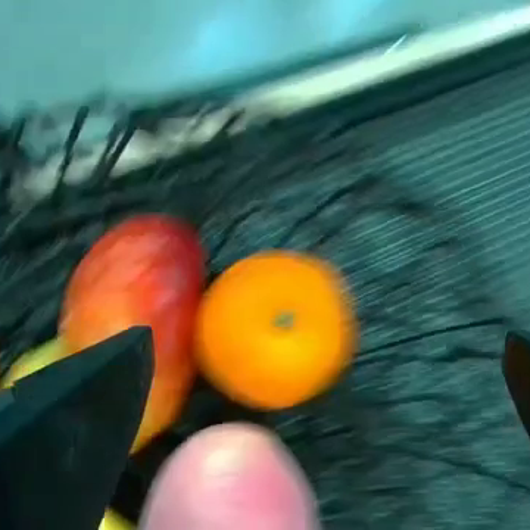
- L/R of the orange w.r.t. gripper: left
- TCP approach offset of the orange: 11.1 centimeters
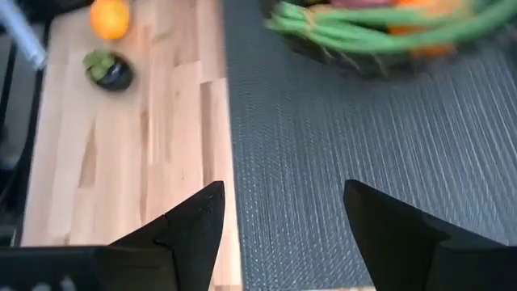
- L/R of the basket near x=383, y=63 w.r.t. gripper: right
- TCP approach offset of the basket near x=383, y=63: 24.9 centimeters
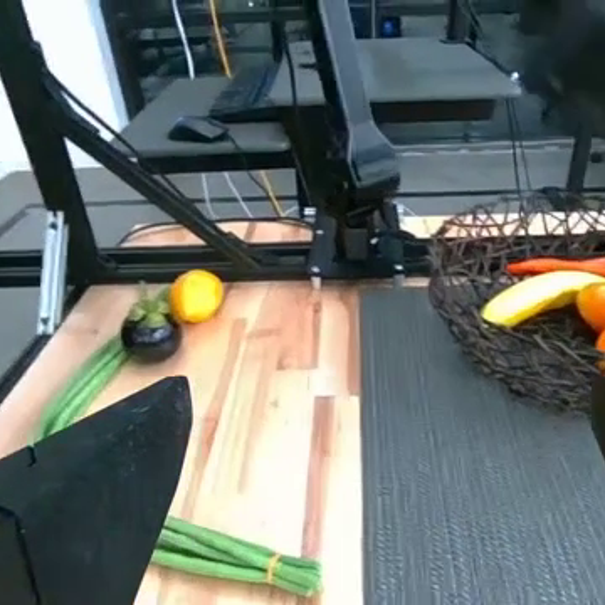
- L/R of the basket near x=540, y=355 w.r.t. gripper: right
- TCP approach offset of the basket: 31.3 centimeters
